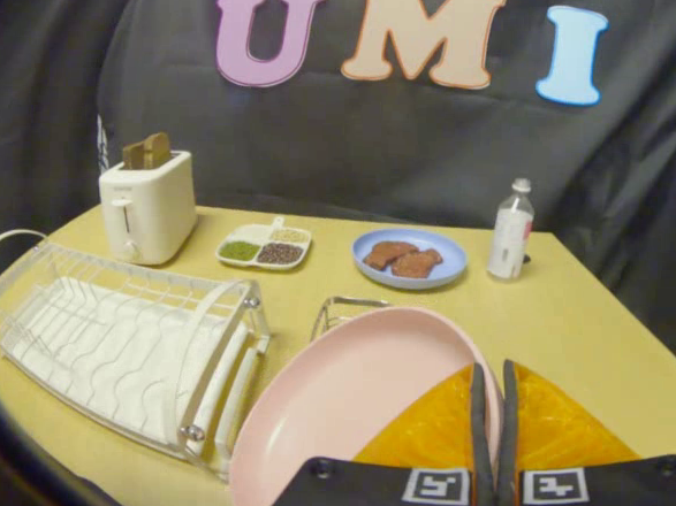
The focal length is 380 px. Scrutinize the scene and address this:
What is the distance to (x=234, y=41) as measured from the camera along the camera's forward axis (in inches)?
32.06

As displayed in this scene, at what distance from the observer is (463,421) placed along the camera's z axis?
0.10 metres

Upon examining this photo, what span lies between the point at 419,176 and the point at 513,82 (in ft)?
1.17

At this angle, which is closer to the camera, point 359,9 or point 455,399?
point 455,399

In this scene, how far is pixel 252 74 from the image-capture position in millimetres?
847

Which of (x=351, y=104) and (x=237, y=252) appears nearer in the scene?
(x=237, y=252)

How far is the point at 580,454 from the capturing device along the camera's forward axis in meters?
0.07

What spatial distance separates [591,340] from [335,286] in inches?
16.25

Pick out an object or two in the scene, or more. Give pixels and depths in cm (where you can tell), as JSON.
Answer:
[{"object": "dish rack", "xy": [100, 332]}, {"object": "pink plate", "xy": [342, 396]}, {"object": "wire handle", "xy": [342, 306]}, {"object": "table", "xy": [584, 332], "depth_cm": 47.3}]

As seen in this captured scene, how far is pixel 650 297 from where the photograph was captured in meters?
0.81

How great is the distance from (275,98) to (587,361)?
909 millimetres

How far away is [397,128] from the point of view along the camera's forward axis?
33.53 inches

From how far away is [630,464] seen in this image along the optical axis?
0.05 metres

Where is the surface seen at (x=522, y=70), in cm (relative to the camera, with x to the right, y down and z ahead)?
(40.4, -50.8, 72.5)

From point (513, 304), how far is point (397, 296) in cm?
18.8

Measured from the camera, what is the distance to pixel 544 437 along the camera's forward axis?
82 mm

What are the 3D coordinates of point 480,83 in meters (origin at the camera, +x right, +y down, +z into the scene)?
(0.307, -0.464, 0.762)

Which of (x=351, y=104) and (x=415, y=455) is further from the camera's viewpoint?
(x=351, y=104)
